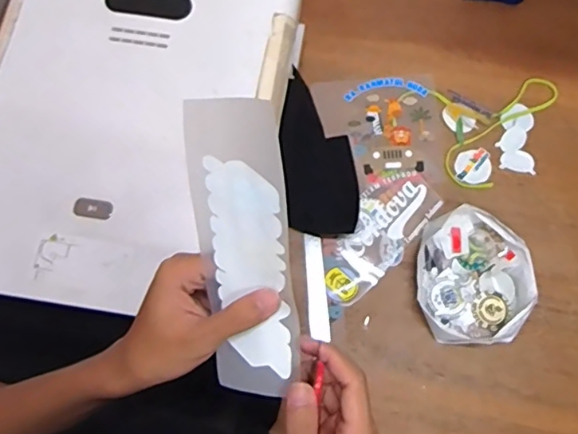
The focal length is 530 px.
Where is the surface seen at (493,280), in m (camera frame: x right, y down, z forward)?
(0.308, 0.095, 0.797)

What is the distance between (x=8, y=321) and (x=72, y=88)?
369 mm

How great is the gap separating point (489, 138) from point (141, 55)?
56.0 cm

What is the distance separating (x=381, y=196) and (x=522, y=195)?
0.228 m

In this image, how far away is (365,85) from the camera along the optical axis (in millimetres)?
904

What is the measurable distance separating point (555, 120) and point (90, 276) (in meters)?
0.761

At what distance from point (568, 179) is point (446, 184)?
0.202 metres

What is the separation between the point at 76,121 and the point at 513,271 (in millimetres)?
655

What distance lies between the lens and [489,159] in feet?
2.837

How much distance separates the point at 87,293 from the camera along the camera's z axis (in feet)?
2.158

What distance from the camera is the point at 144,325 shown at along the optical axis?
1.174 ft

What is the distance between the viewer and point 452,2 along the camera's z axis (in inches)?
37.17

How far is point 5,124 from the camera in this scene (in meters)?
0.709

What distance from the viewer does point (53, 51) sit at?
73.3 cm

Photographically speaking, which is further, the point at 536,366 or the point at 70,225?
the point at 536,366

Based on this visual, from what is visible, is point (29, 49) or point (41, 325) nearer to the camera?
point (29, 49)

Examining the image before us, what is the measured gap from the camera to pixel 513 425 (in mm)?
771

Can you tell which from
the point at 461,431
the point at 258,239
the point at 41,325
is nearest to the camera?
the point at 258,239

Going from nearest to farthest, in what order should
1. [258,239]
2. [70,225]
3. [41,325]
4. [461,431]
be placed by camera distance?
1. [258,239]
2. [70,225]
3. [461,431]
4. [41,325]

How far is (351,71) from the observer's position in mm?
916

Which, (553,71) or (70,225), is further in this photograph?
(553,71)

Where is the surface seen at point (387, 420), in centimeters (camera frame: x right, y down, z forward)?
(14.3, 29.4, 78.2)

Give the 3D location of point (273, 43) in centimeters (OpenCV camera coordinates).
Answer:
(-2.1, -23.8, 72.8)
